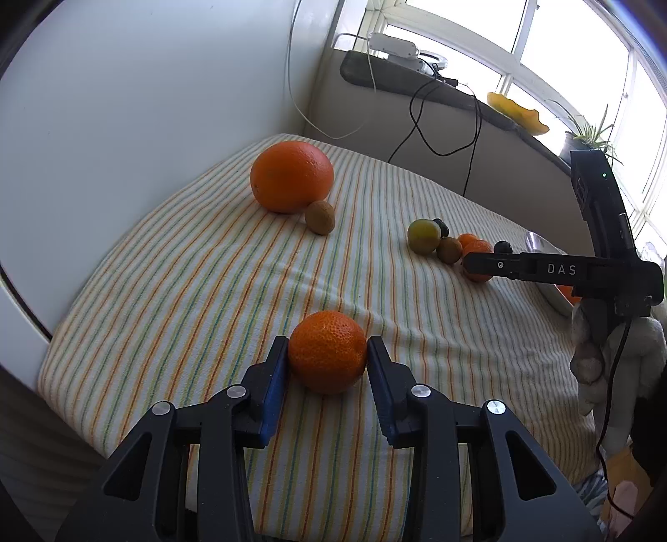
more distant: the small mandarin or the windowsill: The windowsill
the small mandarin width (real): 34 mm
